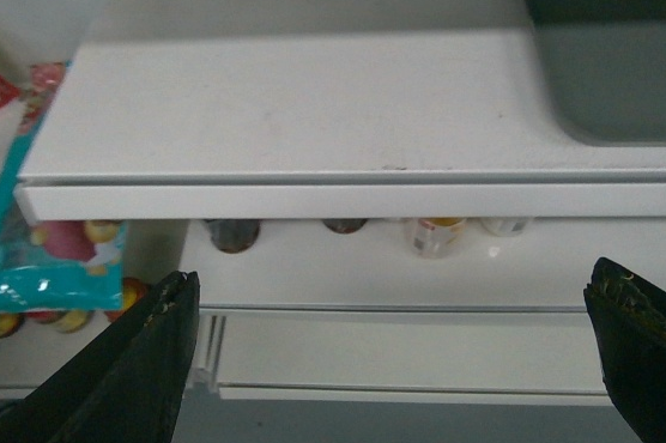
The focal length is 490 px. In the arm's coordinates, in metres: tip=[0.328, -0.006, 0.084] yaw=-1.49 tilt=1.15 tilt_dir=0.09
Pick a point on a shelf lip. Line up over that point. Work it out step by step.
Shelf lip: pixel (310, 201)
Going straight down, the gripper lands at: (385, 416)
Gap right in the picture ≈ -0.039 m
Gap up in the picture ≈ 0.127 m
Picture right, in the arm's axes = (cos(yaw), sin(yaw)) = (cos(-1.49), sin(-1.49)) = (0.081, -0.997)
Picture up, in the arm's axes = (-sin(yaw), cos(yaw)) = (0.997, 0.081)
Move = gap right × picture right + gap up × picture up = -0.039 × (0.081, -0.997) + 0.127 × (0.997, 0.081) = (0.123, 0.049) m
New position = tip + move = (0.328, -0.006) + (0.123, 0.049) = (0.451, 0.043) m
Distance to move = √(0.123² + 0.049²) = 0.132 m
Lined up already (within 0.02 m)? 0.132 ≥ 0.02, so no
